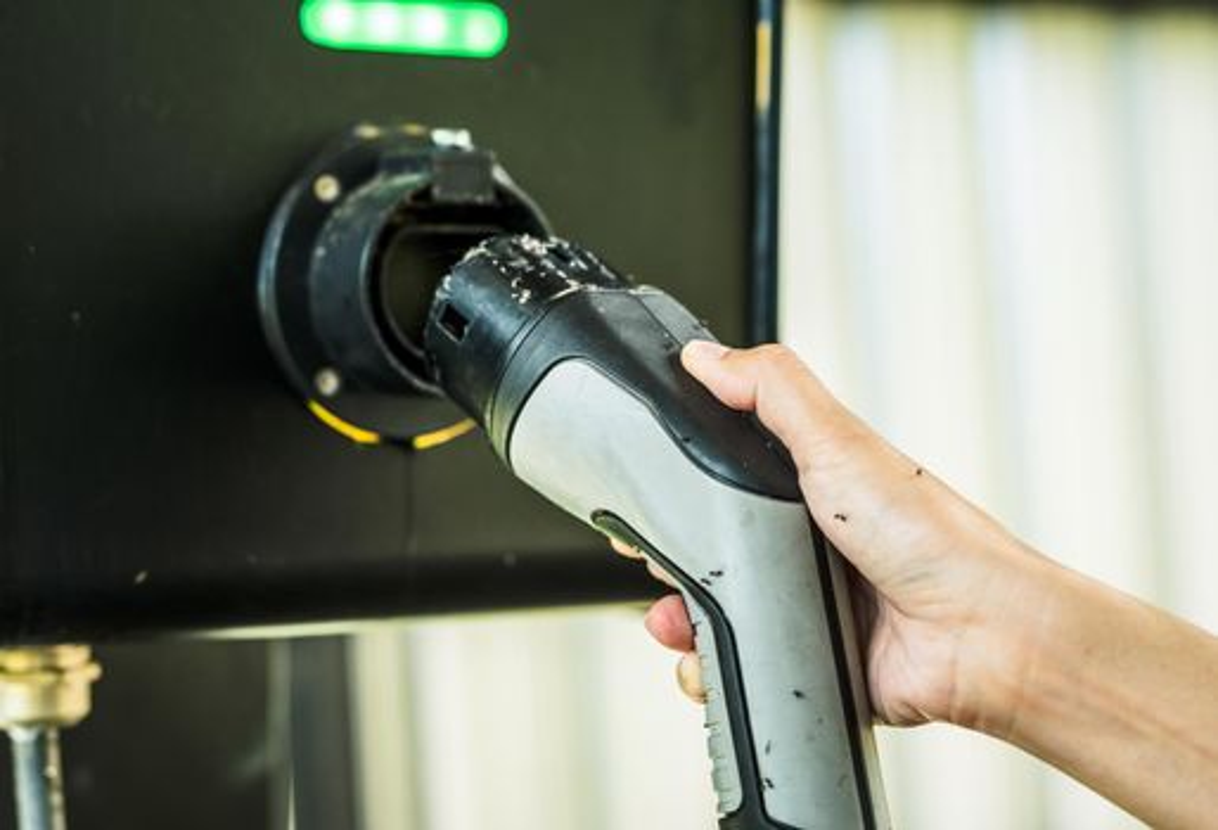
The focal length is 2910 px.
Operator: what depth is the vehicle charging socket at
In cm, please. A rough figure will do.
Robot: 93 cm
Operator: I need the length of the vehicle charging socket. In cm, please. A rough figure will do.
Robot: 10 cm
